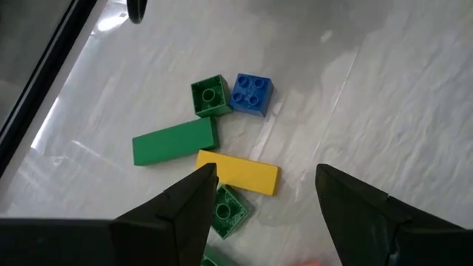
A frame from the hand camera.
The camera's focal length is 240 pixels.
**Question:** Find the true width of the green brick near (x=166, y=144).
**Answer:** 3.1 cm

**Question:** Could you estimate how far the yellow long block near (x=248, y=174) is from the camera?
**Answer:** 20.8 cm

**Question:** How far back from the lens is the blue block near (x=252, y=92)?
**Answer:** 21.7 cm

